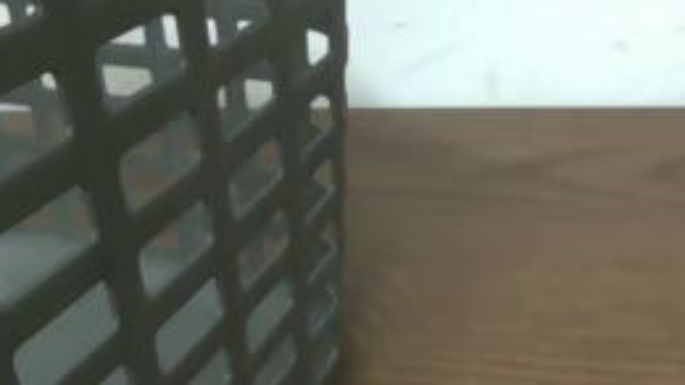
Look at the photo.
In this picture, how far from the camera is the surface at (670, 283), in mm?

Roughly 404 mm.

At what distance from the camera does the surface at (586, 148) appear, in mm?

Roughly 544 mm.

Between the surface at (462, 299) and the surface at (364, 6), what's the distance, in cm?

Roughly 26.3 cm.

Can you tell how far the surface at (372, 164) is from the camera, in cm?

Roughly 56.0 cm.

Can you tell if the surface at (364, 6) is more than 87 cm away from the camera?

No.

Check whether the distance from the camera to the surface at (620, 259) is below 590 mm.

Yes.

